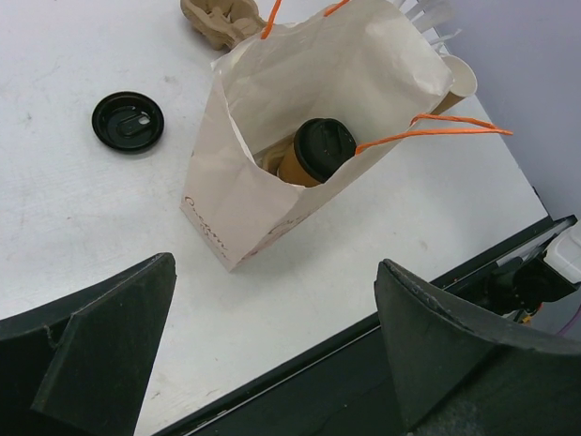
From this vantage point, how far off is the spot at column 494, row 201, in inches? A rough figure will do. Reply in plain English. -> The spot at column 494, row 201 lies at roughly 28in from the camera.
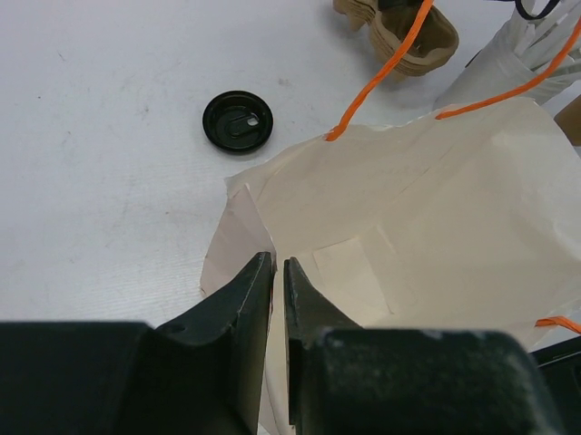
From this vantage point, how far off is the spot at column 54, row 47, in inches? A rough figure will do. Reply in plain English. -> The spot at column 54, row 47 lies at roughly 18in from the camera.
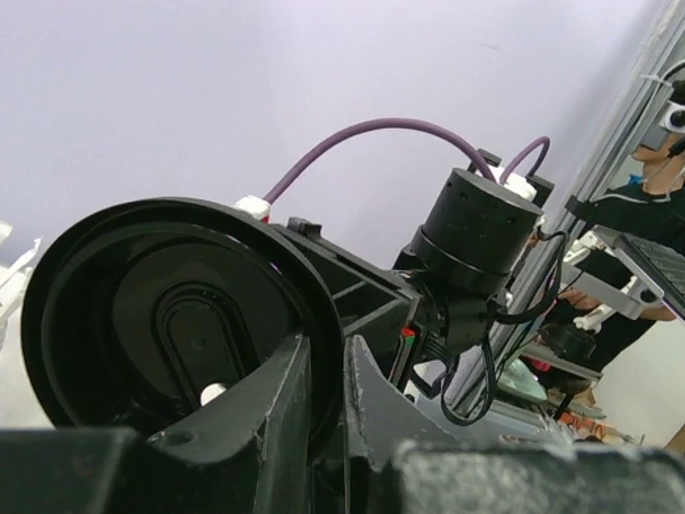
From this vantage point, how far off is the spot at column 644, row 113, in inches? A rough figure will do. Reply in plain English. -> The spot at column 644, row 113 lies at roughly 29in from the camera.
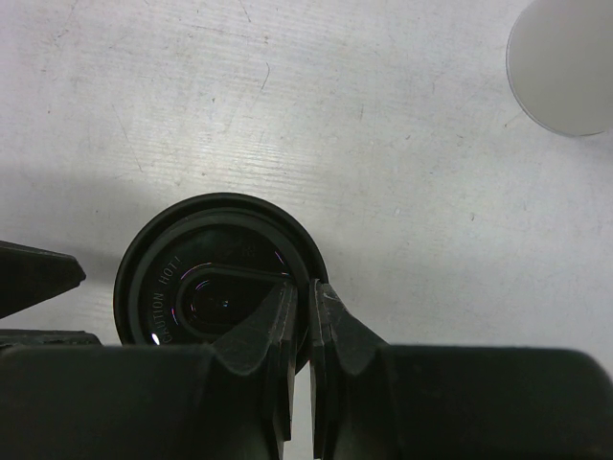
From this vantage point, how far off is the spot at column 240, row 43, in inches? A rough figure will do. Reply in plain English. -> The spot at column 240, row 43 lies at roughly 10in from the camera.
